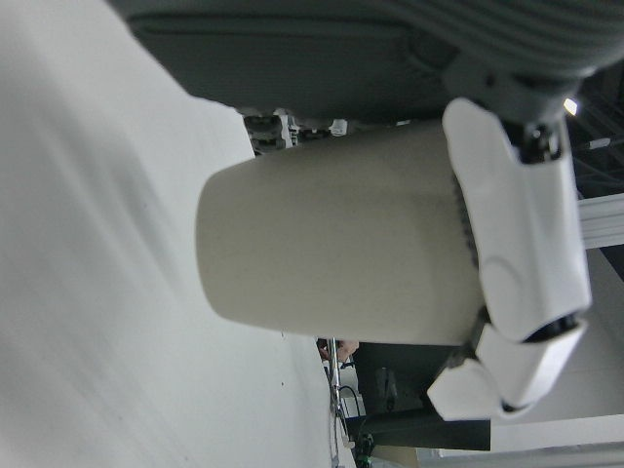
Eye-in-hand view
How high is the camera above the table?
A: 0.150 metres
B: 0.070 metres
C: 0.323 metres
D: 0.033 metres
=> A
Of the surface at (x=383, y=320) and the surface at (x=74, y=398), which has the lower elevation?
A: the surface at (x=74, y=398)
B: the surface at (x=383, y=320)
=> A
